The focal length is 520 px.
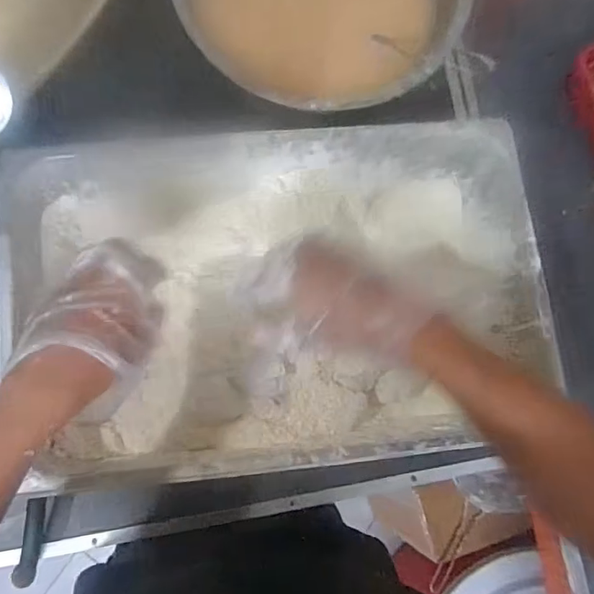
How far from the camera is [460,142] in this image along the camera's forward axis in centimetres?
56.7

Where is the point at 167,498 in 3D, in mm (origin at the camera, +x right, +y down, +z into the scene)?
(-155, 239, 587)

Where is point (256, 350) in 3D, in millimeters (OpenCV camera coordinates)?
(-43, 56, 517)

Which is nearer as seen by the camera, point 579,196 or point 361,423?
point 361,423

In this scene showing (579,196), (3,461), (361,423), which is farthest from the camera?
(579,196)

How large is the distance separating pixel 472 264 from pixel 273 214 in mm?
239

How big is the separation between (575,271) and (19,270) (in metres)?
0.71

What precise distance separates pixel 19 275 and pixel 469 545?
951mm

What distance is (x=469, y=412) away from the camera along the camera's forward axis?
1.186 feet

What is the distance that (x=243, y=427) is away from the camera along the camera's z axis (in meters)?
0.51

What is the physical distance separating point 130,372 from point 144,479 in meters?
0.23

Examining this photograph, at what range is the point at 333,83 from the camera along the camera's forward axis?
63.4 cm

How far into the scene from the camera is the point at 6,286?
462 mm

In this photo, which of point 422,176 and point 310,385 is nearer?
point 310,385

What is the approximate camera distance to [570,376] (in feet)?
2.59

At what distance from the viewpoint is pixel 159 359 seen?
563 mm

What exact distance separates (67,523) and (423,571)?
79.6 cm

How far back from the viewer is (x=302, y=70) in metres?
0.63

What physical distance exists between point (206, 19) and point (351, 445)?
0.50m

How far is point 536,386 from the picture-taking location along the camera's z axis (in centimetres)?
34.5

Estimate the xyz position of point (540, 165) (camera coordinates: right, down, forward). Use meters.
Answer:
(0.340, -0.182, 0.777)

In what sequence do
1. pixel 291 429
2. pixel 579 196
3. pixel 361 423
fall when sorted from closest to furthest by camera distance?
1. pixel 291 429
2. pixel 361 423
3. pixel 579 196
